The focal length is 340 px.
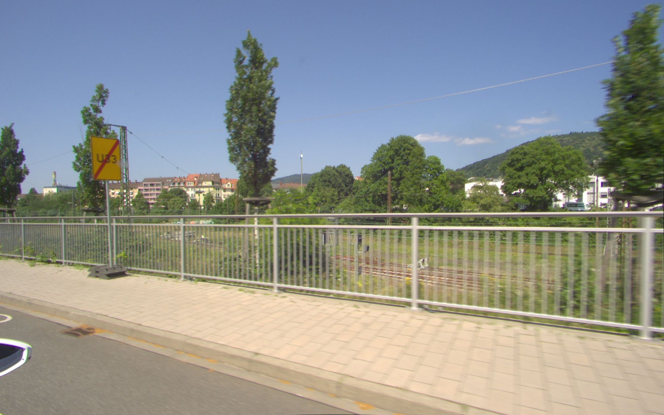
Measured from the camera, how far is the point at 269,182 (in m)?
7.98

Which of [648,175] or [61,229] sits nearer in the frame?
[648,175]

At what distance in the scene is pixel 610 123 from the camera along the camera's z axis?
4.48m

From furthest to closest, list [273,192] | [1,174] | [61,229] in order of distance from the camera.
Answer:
[1,174]
[61,229]
[273,192]

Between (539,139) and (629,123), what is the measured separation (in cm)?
7948

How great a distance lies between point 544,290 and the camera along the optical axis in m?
34.4

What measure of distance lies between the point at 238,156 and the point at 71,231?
552 centimetres

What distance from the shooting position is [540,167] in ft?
222

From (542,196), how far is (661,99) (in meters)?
72.4

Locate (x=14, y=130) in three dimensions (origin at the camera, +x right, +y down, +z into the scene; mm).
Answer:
(-14009, -3508, 14941)

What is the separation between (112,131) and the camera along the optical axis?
1122 centimetres

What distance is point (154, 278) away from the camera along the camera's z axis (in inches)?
286

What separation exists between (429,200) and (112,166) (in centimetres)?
7767

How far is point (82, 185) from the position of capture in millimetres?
11285

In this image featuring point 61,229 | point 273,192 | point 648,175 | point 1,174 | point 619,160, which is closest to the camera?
point 648,175

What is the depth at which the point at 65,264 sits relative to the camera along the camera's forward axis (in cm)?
923

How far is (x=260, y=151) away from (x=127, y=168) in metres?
3.04

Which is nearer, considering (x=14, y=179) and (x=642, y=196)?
(x=642, y=196)

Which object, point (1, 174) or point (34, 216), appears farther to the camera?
point (1, 174)

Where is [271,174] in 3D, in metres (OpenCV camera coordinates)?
(-1.43, -0.90, 7.94)

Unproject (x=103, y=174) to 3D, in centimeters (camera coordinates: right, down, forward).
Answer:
(-493, -82, 732)

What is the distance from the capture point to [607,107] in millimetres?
4574

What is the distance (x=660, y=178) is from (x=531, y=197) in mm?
73531
